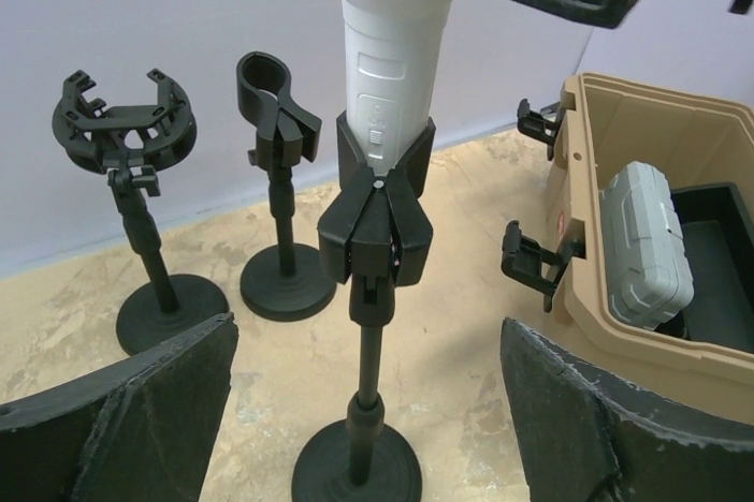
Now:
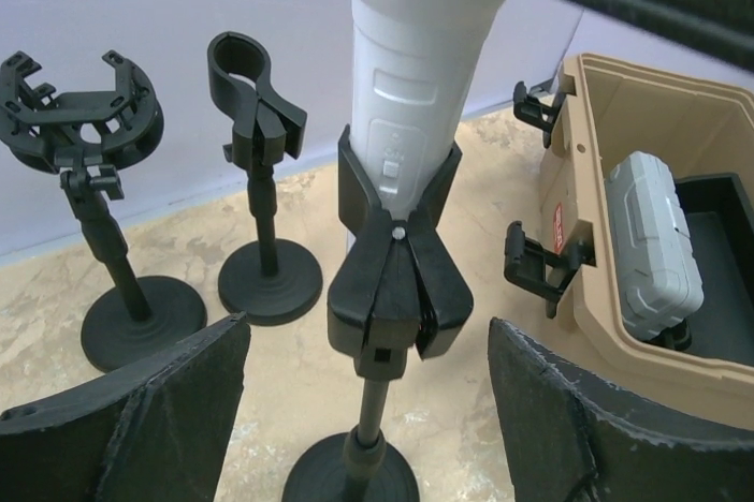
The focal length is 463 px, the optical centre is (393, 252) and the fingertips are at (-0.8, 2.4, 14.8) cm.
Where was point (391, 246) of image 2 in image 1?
[372, 193]
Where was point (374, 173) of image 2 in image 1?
[363, 141]
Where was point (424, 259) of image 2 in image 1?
[397, 202]
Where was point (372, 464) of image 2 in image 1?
[371, 427]
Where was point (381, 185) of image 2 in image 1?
[370, 152]
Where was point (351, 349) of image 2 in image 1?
[337, 268]
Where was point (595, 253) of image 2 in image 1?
[586, 248]
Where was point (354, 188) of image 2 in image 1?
[347, 153]
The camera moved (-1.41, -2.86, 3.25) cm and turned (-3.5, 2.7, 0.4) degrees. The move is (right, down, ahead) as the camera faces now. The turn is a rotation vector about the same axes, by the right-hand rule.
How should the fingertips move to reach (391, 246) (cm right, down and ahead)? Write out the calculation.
Match in image 1: (372, 193)
Lens distortion: small
Without the rotation = (372, 193) rotated by (3.5, -2.7, -0.4) degrees = (349, 164)
Parallax in y = 164 - 246 = -82 px
Pixels from centre = 164 - 252 = -88 px
Depth = (focal length · move down - pixels from centre · move ahead) / parallax = (463 · (-2.86) - (-88) · 3.25) / (-82) = (-1324.18 - (-286)) / (-82) = -1038.18 / (-82) = 12.7 cm
Right of the camera = (x - centre x) · depth / focal length = (391 - 393) · 12.7 / 463 = -0.1 cm
Down from the camera = (y - centre y) · depth / focal length = (246 - 252) · 12.7 / 463 = -0.2 cm
From the fingertips = (right, down, depth) - fingertips = (-0.1, -0.2, 12.7) - (-0.8, 2.4, 14.8) = (0.7, -2.6, -2.1) cm
Is that point where the fingertips would close? no
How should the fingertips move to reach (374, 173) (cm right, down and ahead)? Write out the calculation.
Match in image 1: (363, 141)
Lens distortion: small
Without the rotation = (363, 141) rotated by (3.5, -2.7, -0.4) degrees = (339, 110)
Parallax in y = 110 - 173 = -63 px
Pixels from centre = 110 - 252 = -142 px
Depth = (focal length · move down - pixels from centre · move ahead) / parallax = (463 · (-2.86) - (-142) · 3.25) / (-63) = (-1324.18 - (-461.5)) / (-63) = -862.68 / (-63) = 13.7 cm
Right of the camera = (x - centre x) · depth / focal length = (374 - 393) · 13.7 / 463 = -0.6 cm
Down from the camera = (y - centre y) · depth / focal length = (173 - 252) · 13.7 / 463 = -2.3 cm
From the fingertips = (right, down, depth) - fingertips = (-0.6, -2.3, 13.7) - (-0.8, 2.4, 14.8) = (0.2, -4.7, -1.1) cm
Is that point where the fingertips would close? no
